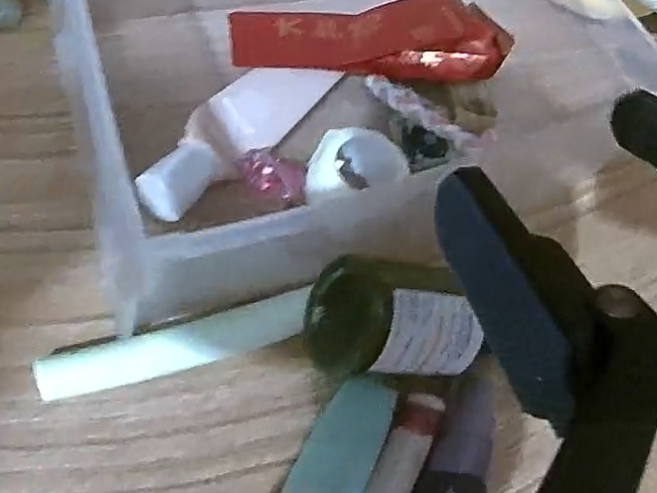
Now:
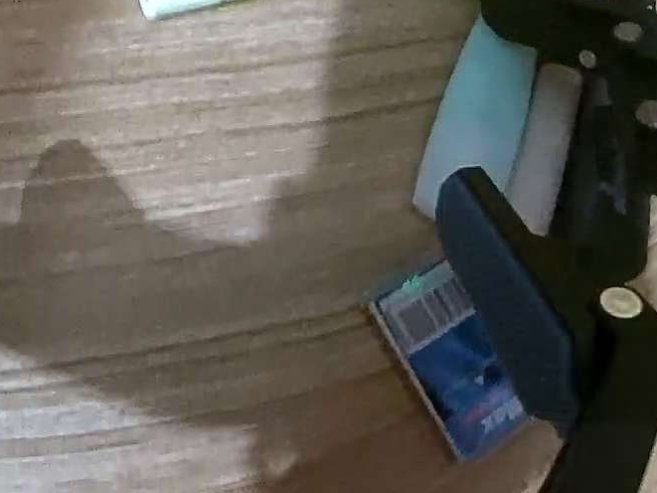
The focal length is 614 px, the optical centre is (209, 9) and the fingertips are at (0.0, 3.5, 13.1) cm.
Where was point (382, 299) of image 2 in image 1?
out of view
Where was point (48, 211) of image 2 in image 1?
out of view
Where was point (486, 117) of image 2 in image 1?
[330, 483]
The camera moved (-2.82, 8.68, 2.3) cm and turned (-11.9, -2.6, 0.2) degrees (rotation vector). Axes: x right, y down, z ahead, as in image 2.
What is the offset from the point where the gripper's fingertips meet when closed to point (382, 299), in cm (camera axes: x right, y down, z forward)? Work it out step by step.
Same point in image 1: out of view, so can't triangulate
Depth by eye ≈ 12.2 cm
Right of the camera ≈ 3.9 cm
Down from the camera ≈ 6.5 cm
Offset = (right, down, depth) − fingertips = (3.9, 6.5, 12.2) − (0.0, 3.5, 13.1) = (3.9, 3.0, -0.9) cm
Would closing now pinch that exact spot? no
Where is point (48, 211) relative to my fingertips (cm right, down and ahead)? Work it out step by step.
Same point in image 1: out of view, so can't triangulate
Depth by eye ≈ 13.3 cm
Right of the camera ≈ -3.7 cm
Down from the camera ≈ 4.7 cm
Offset = (right, down, depth) − fingertips = (-3.7, 4.7, 13.3) − (0.0, 3.5, 13.1) = (-3.7, 1.2, 0.2) cm
Would closing now pinch that exact spot? maybe
